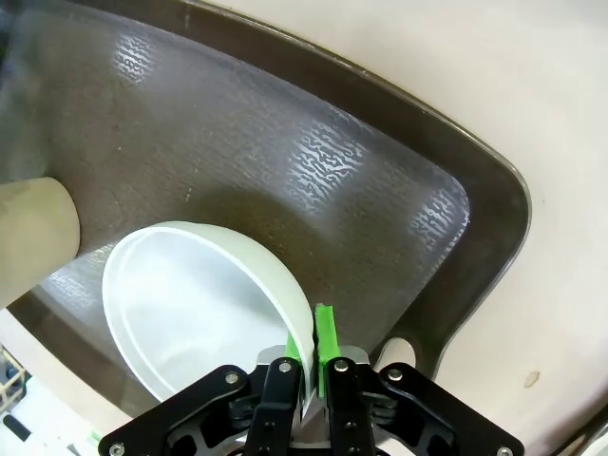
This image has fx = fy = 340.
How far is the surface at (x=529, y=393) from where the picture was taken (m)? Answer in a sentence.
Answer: Looking through the camera, the surface at (x=529, y=393) is about 0.187 m away.
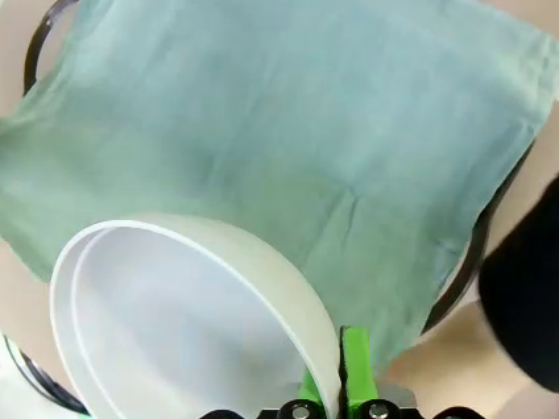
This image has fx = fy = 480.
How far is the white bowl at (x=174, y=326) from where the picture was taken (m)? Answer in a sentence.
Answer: Looking through the camera, the white bowl at (x=174, y=326) is about 0.174 m away.
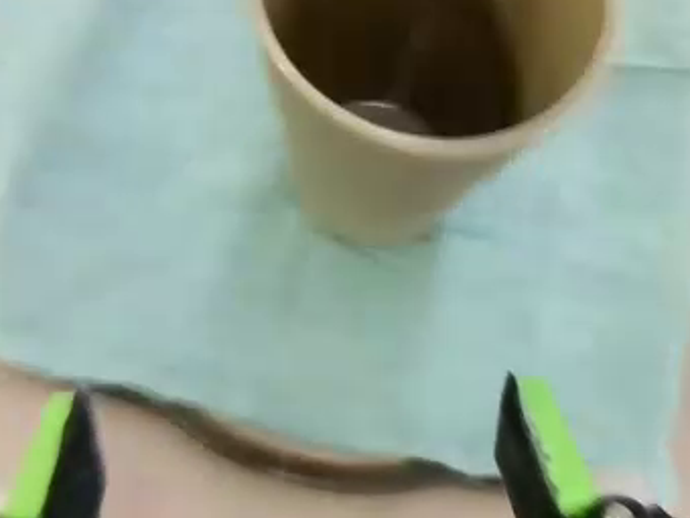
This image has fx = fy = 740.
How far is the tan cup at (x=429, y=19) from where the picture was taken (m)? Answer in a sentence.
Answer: Looking through the camera, the tan cup at (x=429, y=19) is about 0.246 m away.
